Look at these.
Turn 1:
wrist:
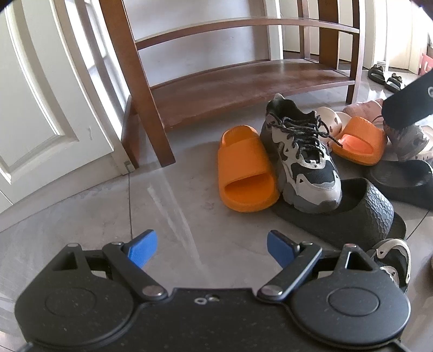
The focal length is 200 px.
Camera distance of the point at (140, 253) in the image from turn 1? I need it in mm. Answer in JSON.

{"result_mm": 104}

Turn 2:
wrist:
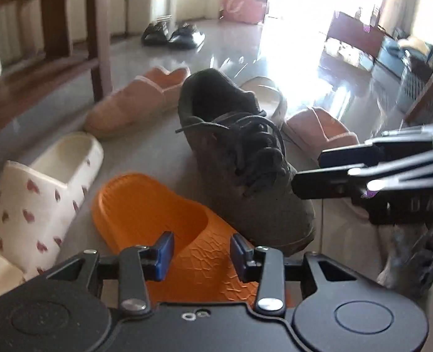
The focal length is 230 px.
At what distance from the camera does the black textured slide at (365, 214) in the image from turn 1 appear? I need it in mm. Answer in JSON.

{"result_mm": 231}

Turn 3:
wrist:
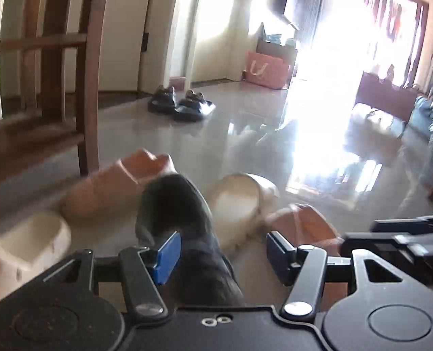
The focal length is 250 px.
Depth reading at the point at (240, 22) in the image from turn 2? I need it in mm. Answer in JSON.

{"result_mm": 1695}

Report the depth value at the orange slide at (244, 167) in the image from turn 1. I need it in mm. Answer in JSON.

{"result_mm": 328}

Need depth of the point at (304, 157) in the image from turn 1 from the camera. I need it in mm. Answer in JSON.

{"result_mm": 274}

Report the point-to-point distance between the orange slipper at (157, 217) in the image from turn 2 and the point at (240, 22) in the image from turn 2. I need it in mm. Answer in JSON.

{"result_mm": 2040}

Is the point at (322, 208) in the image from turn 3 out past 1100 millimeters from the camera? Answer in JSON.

{"result": false}

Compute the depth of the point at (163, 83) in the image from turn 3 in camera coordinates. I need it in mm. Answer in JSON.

{"result_mm": 1164}

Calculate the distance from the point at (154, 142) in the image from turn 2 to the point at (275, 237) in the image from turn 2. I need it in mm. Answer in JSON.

{"result_mm": 228}

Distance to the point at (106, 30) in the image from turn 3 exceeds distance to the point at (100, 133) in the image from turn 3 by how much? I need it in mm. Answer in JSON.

{"result_mm": 307}

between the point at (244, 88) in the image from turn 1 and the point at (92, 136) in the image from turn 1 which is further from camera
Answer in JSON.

{"result": "point at (244, 88) in the image from turn 1"}

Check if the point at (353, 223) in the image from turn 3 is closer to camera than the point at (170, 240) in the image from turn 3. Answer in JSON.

{"result": false}

